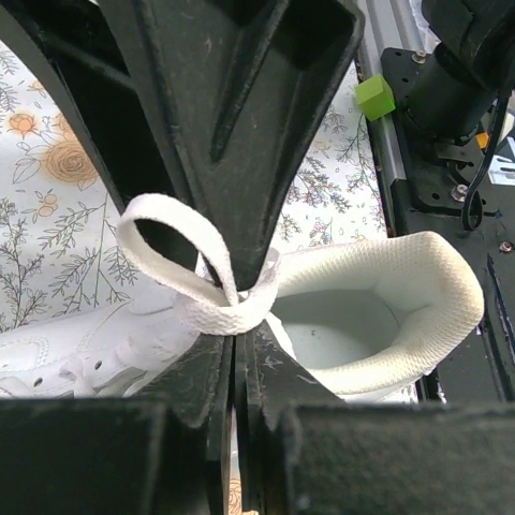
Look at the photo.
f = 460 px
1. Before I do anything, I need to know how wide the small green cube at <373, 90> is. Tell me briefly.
Probably around 0.030 m.
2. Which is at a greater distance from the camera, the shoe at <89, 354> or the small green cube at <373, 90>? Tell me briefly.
I think the small green cube.
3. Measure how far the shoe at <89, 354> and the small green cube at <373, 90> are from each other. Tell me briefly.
I'd say 0.337 m.
